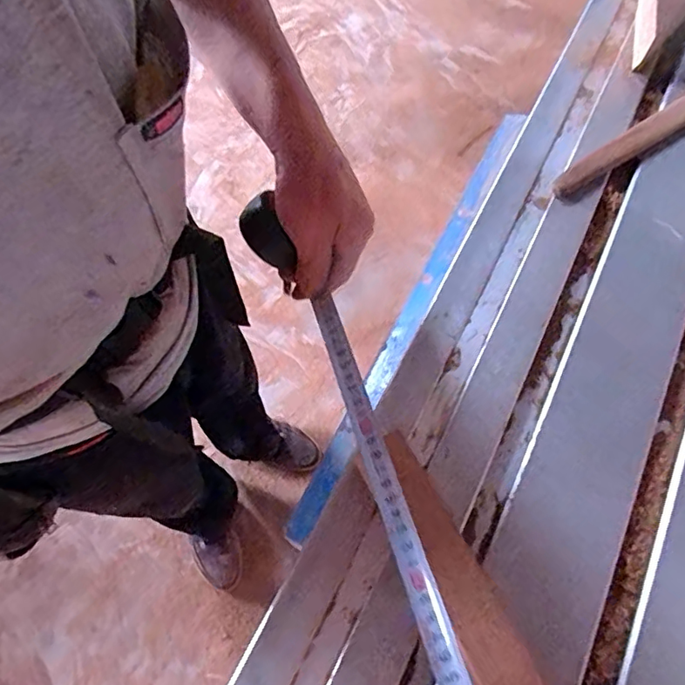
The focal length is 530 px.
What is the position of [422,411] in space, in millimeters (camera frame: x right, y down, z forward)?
(65, 56, 428)

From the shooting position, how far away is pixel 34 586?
1.137 m

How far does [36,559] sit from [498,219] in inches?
47.71

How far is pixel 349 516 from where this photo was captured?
39.9 centimetres

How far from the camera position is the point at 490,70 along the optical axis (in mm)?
1679

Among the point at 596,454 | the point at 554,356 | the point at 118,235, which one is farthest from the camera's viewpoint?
the point at 554,356

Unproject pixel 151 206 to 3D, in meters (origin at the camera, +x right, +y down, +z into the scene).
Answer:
(-0.110, -0.078, 0.304)

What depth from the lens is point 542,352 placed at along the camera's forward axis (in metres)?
0.472

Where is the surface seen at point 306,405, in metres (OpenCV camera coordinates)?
(-0.091, 0.158, 1.326)

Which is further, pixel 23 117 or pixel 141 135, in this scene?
pixel 141 135

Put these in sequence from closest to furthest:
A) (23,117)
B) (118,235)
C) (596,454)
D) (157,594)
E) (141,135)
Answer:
(23,117) → (141,135) → (118,235) → (596,454) → (157,594)

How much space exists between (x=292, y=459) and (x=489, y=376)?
0.831 meters

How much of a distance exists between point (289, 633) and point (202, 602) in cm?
89.1

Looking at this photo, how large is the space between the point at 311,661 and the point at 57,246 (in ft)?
1.015

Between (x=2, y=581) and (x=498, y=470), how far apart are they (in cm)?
117.2

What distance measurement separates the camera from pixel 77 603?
3.709 ft

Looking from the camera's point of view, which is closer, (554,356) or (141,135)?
(141,135)

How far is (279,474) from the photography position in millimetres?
1251

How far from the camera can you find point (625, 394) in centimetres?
44.0

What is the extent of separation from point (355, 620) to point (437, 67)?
1.793 m

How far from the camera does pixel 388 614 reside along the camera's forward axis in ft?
1.217

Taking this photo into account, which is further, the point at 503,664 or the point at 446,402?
the point at 446,402

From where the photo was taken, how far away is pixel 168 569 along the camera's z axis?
1.163 m
